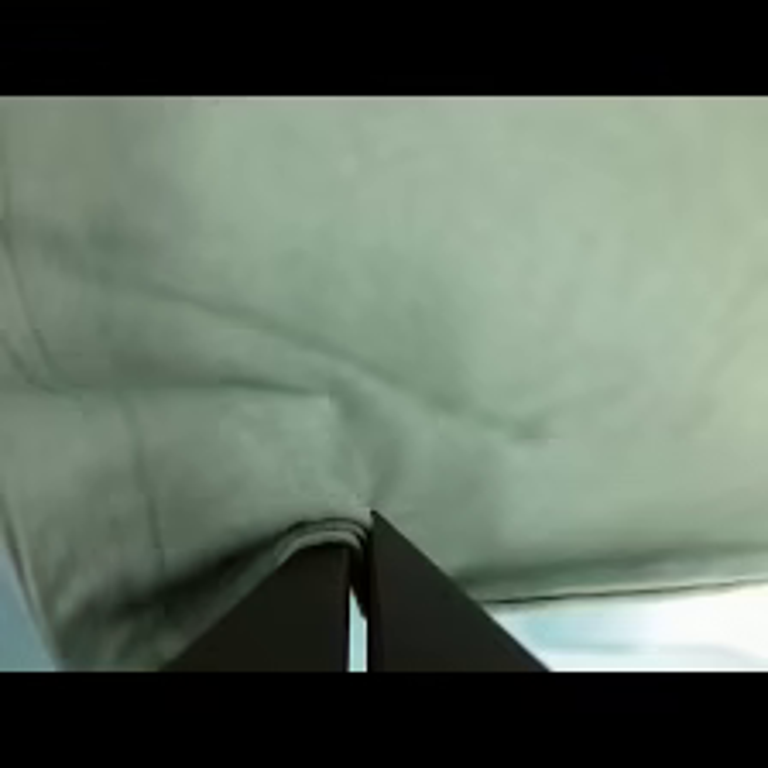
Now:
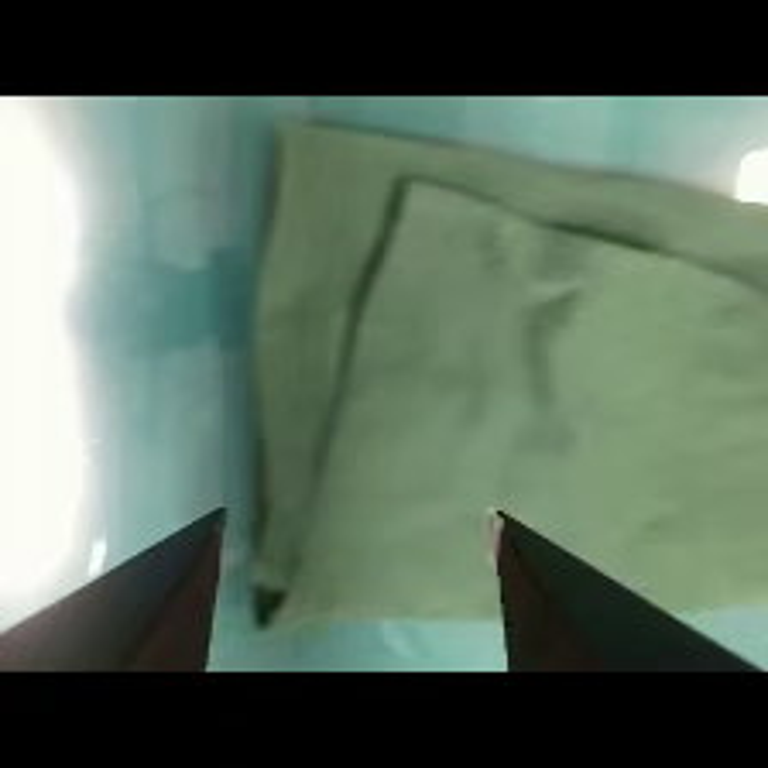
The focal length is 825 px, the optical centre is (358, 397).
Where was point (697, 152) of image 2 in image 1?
out of view
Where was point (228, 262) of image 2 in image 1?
out of view
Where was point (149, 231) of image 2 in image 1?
out of view
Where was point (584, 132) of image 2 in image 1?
out of view
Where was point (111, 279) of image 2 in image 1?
out of view
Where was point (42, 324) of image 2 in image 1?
out of view
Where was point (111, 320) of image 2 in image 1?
out of view
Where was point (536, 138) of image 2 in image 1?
out of view
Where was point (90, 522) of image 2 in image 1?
out of view
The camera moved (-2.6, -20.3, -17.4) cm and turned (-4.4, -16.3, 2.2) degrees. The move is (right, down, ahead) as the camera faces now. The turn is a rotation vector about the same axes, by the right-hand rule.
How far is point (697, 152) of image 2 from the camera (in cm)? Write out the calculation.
In image 1: out of view, so can't triangulate
Estimated depth ~ 31.6 cm
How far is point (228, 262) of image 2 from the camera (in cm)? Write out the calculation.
In image 1: out of view, so can't triangulate
Estimated depth ~ 28.5 cm
